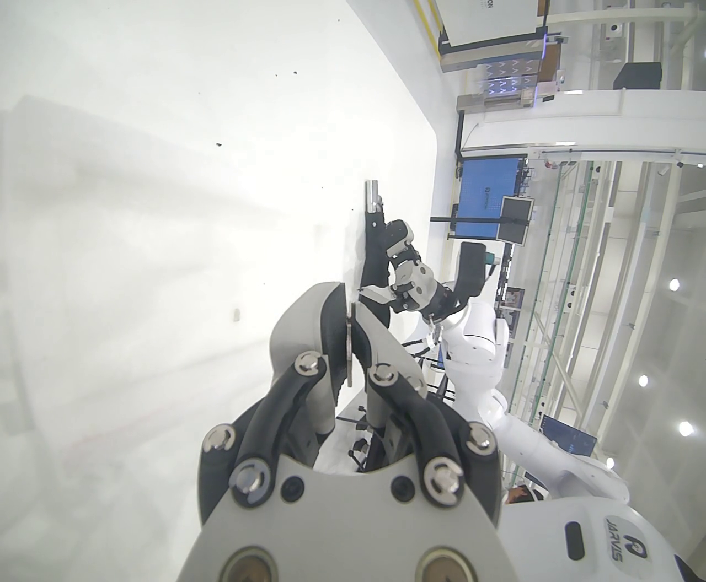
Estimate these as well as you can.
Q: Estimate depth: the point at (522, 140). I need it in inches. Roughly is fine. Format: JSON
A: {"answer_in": 129}
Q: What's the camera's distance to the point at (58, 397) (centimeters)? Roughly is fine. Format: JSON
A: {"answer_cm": 13}
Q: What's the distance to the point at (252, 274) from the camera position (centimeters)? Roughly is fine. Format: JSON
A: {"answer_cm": 23}
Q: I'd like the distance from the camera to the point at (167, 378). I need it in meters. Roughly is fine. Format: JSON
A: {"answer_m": 0.18}
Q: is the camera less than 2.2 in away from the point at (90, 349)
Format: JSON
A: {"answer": false}
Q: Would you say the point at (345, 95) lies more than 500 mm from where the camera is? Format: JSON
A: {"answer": false}
